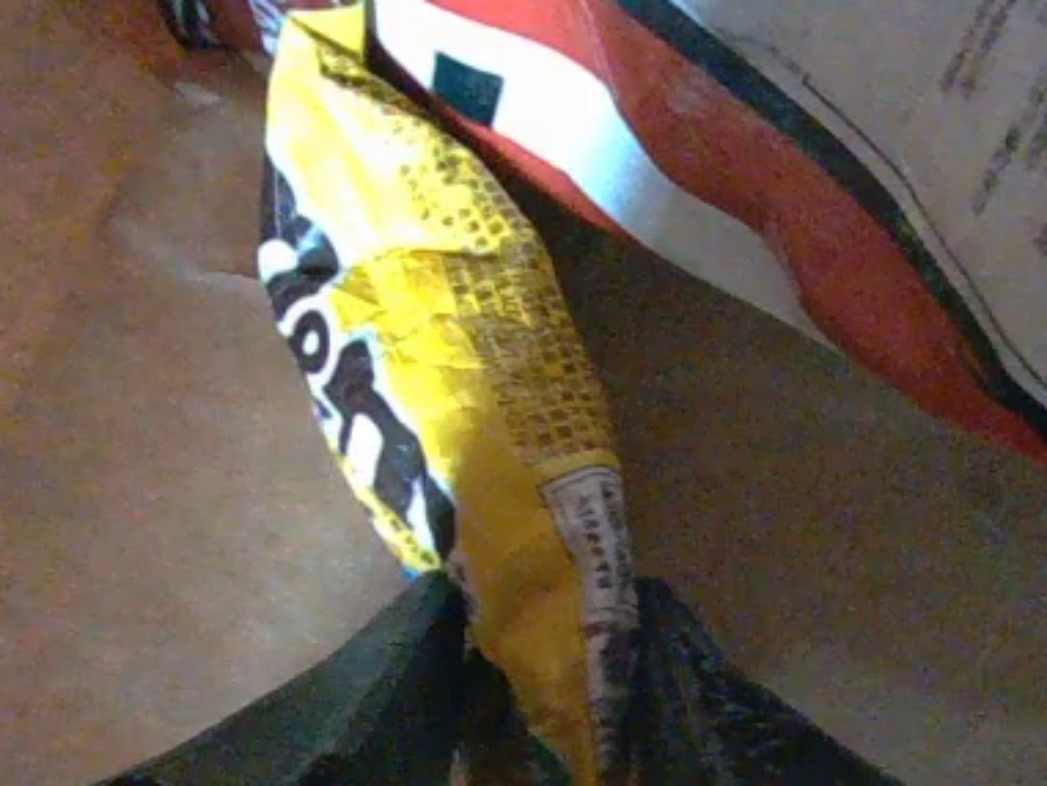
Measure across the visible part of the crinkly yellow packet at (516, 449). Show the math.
Physical size: about 3.4 cm
Opposite edges: (365, 511), (607, 413)
Size in the image = sqrt((607 - 365)^2 + (511 - 413)^2) = 261 px
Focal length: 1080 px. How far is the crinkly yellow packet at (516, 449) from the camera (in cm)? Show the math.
Depth = focal length * physical size / size in the image = 1080 * 3.4 / 261 = 14.1 cm
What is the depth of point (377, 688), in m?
0.100
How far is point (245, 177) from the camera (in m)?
0.188
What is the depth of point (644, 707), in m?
0.127
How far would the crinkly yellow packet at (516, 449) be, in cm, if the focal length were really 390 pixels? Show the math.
Depth = focal length * physical size / size in the image = 390 * 3.4 / 261 = 5.1 cm
